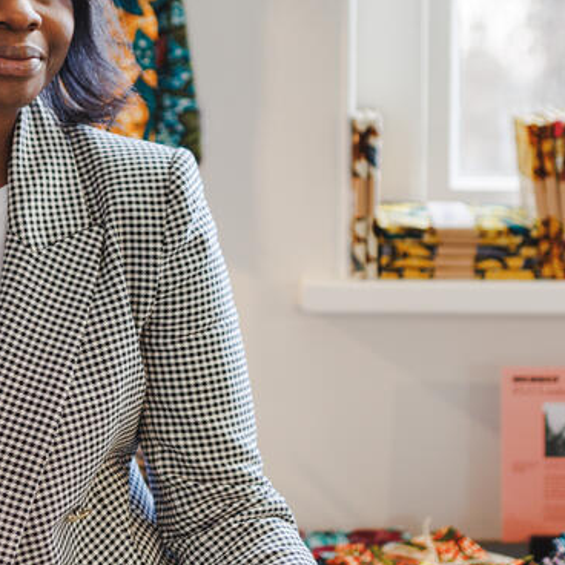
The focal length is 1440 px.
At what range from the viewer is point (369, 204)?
219cm

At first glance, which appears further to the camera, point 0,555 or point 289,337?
point 289,337

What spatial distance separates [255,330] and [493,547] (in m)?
0.47

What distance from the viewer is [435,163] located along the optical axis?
7.96ft

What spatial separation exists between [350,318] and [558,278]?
317 millimetres

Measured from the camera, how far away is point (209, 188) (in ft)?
7.05

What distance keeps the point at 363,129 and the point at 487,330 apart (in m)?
0.37

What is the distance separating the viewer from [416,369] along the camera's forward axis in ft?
7.37

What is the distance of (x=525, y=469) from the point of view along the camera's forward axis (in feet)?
7.14

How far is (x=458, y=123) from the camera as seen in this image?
2.45m

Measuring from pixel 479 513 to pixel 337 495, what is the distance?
224 mm

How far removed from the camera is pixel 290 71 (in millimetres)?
2126

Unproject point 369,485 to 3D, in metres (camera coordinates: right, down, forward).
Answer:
(0.13, 0.31, 2.26)

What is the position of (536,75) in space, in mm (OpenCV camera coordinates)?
(429, -350, 2455)

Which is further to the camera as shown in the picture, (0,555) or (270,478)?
(270,478)

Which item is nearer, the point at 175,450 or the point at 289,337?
the point at 175,450

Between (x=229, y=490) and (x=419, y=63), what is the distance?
1.18 metres

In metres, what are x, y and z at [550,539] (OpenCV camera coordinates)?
(0.38, 0.37, 2.12)

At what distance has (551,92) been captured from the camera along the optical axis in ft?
8.07

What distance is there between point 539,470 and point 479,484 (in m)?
0.13

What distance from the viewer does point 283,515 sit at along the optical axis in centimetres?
140
